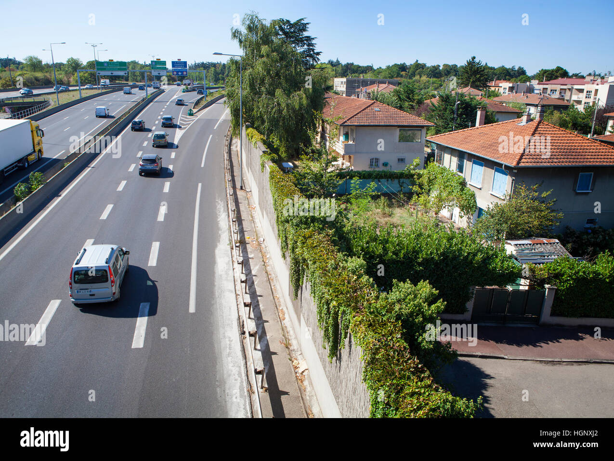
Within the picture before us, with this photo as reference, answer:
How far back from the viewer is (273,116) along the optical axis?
32296 mm

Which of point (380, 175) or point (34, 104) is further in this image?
point (34, 104)

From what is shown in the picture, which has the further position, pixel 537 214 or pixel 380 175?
pixel 380 175

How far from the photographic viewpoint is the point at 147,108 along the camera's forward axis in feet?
204

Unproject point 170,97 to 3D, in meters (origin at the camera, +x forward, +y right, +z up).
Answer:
(79.64, -26.65, 25.84)

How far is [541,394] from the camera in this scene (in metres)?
12.0

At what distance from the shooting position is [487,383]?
12401 mm

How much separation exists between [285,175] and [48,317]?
10.8 meters

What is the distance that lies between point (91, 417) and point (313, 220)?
28.0ft

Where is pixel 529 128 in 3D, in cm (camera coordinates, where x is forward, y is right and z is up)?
(2417, 1318, 605)

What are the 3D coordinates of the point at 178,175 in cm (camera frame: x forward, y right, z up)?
(3027, -953, 408)

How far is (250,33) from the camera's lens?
3356 centimetres

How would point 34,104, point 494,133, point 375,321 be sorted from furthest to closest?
1. point 34,104
2. point 494,133
3. point 375,321

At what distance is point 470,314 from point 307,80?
24.5 metres

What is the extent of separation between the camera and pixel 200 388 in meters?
10.6

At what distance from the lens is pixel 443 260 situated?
597 inches

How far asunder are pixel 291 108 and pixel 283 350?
23861 millimetres

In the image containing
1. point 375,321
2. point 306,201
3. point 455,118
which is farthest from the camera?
point 455,118

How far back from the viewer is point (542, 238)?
19.6 meters

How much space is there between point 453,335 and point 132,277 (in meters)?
12.4

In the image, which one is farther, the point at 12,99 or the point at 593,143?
the point at 12,99

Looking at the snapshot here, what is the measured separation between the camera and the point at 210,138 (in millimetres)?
43961

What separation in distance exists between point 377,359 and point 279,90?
2856cm
